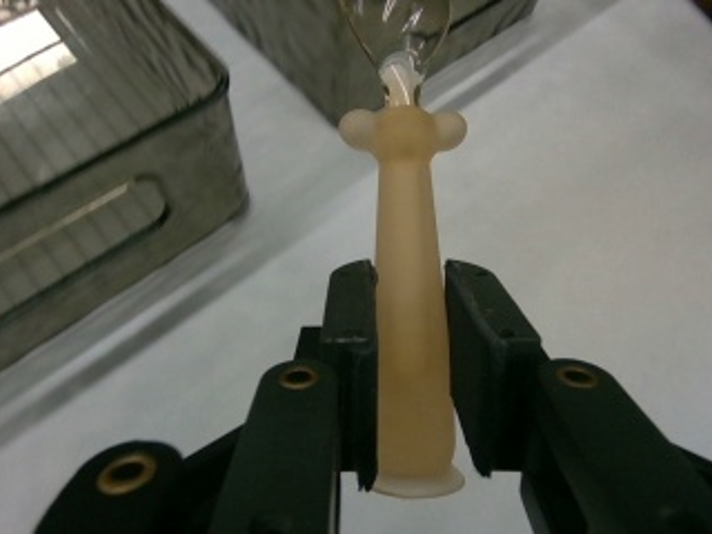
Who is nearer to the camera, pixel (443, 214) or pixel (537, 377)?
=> pixel (537, 377)
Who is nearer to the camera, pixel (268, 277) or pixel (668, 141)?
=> pixel (268, 277)
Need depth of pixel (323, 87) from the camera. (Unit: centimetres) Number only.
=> 22.0
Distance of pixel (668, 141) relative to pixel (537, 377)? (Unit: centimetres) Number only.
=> 24.2
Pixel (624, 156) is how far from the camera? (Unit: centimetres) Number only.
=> 24.3
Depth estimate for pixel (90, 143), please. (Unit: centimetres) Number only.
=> 22.1
